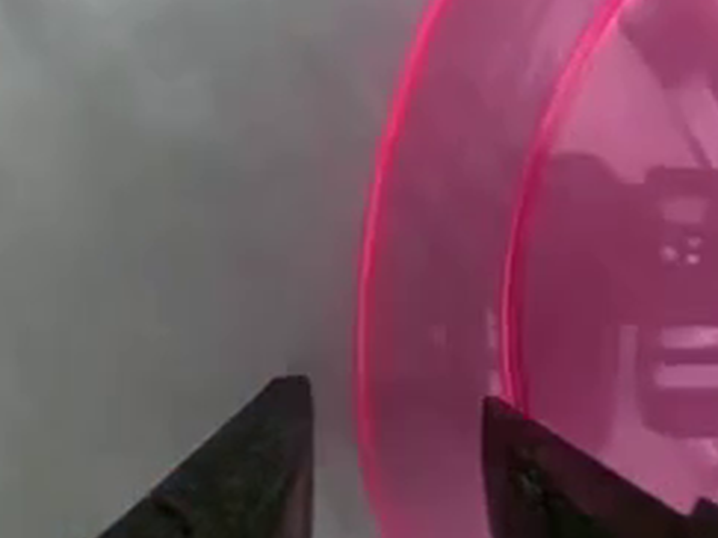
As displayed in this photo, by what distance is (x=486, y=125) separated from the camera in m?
0.109

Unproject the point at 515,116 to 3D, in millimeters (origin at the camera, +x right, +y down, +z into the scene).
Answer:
(17, -17, 109)

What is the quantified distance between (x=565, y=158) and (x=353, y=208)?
0.98 inches

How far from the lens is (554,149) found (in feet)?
0.361

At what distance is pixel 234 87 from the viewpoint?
0.107 m

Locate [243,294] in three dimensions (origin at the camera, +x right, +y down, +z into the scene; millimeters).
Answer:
(-14, 3, 113)

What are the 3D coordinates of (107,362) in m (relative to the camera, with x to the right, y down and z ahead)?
(-0.030, 0.011, 0.114)

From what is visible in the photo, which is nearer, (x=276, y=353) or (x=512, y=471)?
(x=512, y=471)

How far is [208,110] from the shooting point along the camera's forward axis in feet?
0.351

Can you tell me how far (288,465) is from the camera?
0.272ft

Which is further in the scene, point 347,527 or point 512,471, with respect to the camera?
point 347,527

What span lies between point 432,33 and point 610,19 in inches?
0.77

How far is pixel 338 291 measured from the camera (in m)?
0.113

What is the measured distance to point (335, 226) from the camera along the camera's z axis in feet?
0.365

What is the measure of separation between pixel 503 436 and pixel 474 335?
2.2 cm

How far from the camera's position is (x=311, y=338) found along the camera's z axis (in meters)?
0.115

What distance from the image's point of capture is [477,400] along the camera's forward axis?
118 millimetres

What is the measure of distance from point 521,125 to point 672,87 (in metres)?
0.017

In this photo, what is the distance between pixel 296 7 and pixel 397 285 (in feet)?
0.111
